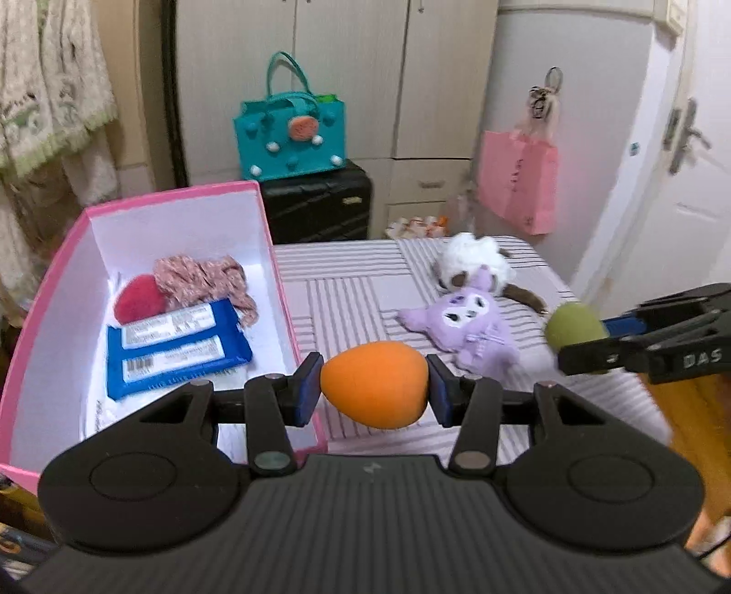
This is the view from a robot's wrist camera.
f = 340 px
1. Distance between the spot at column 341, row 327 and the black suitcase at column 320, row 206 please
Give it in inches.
26.0 inches.
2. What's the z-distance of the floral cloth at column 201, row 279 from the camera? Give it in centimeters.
32.6 centimeters.
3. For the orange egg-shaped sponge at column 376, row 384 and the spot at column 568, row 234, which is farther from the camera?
The spot at column 568, row 234.
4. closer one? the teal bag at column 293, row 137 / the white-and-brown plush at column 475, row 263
The white-and-brown plush.
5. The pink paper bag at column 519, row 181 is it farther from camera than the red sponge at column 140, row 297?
Yep.
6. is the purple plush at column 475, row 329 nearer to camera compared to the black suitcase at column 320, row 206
Yep.
